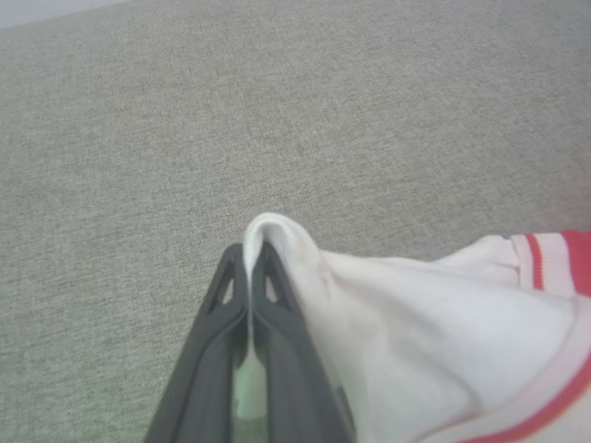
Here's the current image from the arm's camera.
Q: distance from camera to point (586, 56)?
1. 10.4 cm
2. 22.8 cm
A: 2. 22.8 cm
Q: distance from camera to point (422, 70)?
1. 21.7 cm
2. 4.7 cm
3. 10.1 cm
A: 1. 21.7 cm
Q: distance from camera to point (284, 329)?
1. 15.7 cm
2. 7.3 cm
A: 2. 7.3 cm
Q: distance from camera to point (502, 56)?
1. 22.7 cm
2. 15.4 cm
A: 1. 22.7 cm
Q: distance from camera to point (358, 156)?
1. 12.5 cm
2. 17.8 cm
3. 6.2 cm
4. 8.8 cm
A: 2. 17.8 cm
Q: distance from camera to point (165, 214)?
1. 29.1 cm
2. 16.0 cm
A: 2. 16.0 cm
